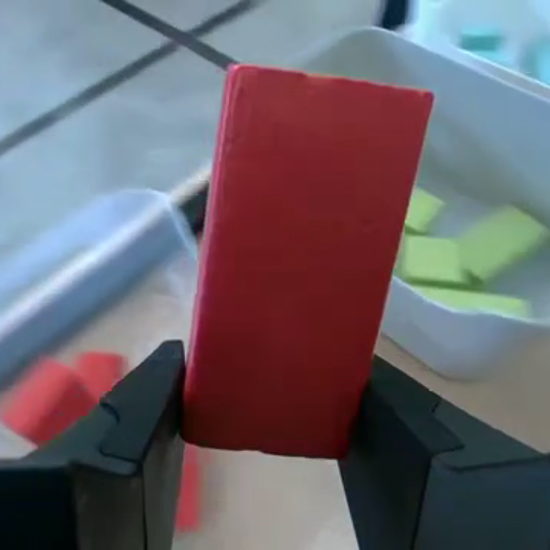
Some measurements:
Q1. Which of the red block and the bin is at the front, depth-wise?
A1. red block

Q2. Now find how far the red block at (304, 260) is from the bin at (12, 327). Answer in meters. Just the number.
A2. 0.226

